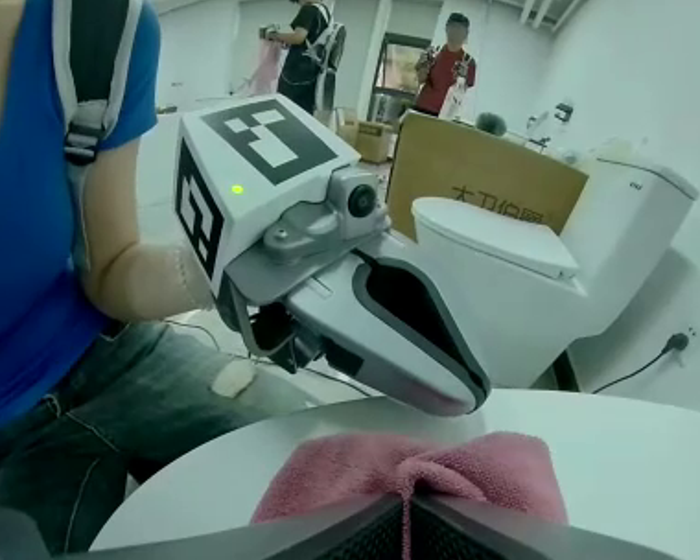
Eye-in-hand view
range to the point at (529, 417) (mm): 131
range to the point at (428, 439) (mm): 125
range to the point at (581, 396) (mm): 141
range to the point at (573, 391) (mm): 643
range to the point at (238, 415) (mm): 296
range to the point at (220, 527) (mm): 88
